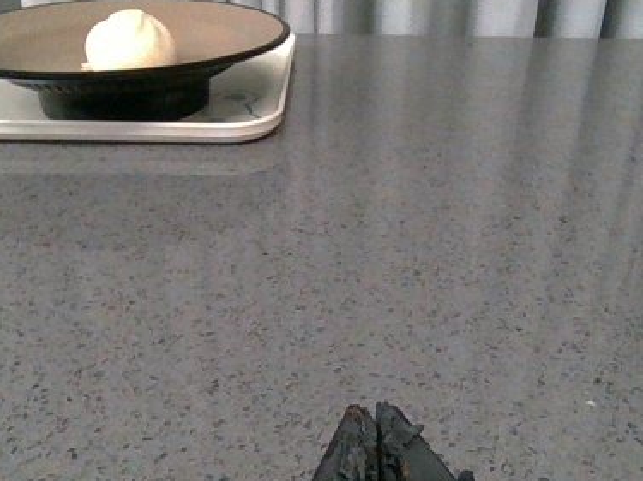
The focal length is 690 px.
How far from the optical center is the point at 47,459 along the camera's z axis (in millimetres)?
187

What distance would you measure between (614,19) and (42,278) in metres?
0.643

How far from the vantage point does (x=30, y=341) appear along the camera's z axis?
0.235m

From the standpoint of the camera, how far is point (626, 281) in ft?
0.930

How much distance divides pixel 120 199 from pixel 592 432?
24.0 cm

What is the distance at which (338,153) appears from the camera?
0.404 metres

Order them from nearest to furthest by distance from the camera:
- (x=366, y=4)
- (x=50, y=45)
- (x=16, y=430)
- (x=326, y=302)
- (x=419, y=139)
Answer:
(x=16, y=430), (x=326, y=302), (x=419, y=139), (x=50, y=45), (x=366, y=4)

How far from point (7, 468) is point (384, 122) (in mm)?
329

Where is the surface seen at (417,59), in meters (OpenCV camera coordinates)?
(0.085, -0.162, 0.620)

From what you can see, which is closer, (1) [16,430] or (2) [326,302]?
(1) [16,430]

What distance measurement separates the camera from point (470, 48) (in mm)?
659

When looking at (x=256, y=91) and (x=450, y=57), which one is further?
(x=450, y=57)

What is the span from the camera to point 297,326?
248mm

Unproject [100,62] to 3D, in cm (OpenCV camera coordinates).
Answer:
(-13.8, -11.1, 42.5)

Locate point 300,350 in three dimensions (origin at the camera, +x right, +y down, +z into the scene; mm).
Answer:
(-7, 38, 236)

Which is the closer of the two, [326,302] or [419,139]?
[326,302]

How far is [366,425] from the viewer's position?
0.092 metres

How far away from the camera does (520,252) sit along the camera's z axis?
0.991 feet

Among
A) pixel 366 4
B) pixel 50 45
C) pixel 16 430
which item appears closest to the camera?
pixel 16 430

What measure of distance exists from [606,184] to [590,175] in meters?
0.014

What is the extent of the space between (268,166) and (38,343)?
0.596ft

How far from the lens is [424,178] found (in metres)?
0.374

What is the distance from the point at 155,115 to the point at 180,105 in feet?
0.061
